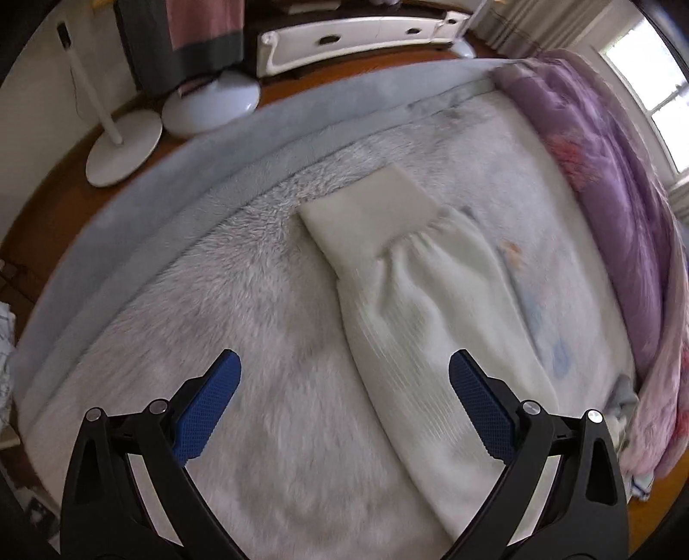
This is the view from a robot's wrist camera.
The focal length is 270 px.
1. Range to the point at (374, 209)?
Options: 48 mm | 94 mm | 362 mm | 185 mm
185 mm
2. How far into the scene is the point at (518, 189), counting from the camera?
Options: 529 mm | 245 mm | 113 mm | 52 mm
245 mm
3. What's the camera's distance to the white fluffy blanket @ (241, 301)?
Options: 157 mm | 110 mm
157 mm
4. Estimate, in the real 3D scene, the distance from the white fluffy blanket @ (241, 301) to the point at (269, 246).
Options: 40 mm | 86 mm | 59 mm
40 mm
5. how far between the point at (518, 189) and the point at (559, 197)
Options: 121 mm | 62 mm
121 mm
